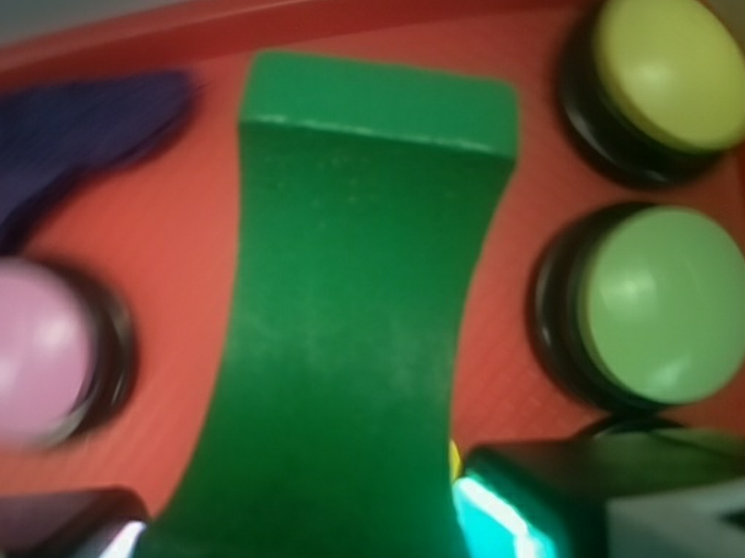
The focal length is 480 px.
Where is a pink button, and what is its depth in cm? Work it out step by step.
Location: (9, 355)
Edge pixels: (28, 260), (28, 450)
Span in pixels = 450 − 260 = 190 px
Actual span ≈ 7.9 cm
Depth = focal length × actual span ÷ span in pixels = 480 × 7.9 ÷ 190 = 20.0 cm
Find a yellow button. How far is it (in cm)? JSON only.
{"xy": [670, 71], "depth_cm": 16.2}
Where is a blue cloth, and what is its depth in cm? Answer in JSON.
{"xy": [65, 131], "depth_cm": 20.0}
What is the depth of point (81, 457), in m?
0.217
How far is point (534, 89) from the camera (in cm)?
20.3
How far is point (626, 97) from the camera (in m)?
0.167
